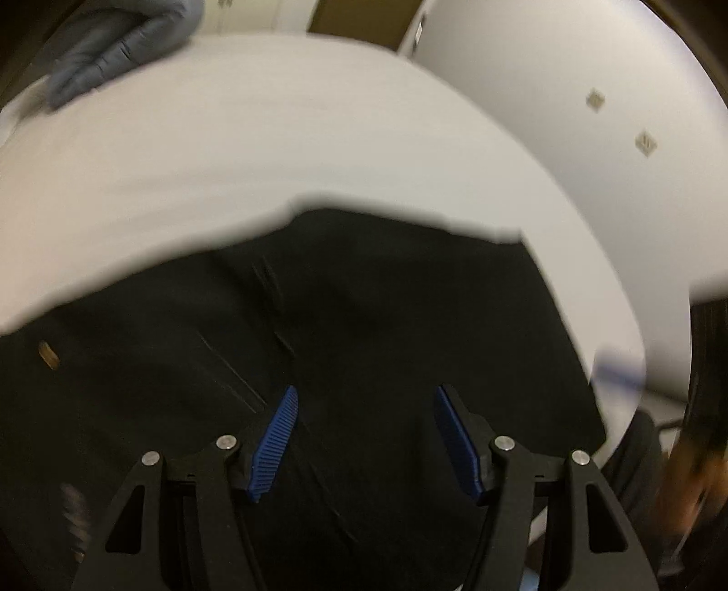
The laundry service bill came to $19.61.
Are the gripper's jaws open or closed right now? They are open.
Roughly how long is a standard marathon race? A standard marathon is about 42.2 kilometers, or 26.2 miles, long.
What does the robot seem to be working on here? It seems to be handling or folding a piece of dark clothing laid out on a bed.
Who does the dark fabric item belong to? I can't tell from the photo who owns it.
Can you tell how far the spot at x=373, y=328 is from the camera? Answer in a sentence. Relative to the camera, the spot at x=373, y=328 sits at a depth of 6.8 inches.
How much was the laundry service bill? $19.61
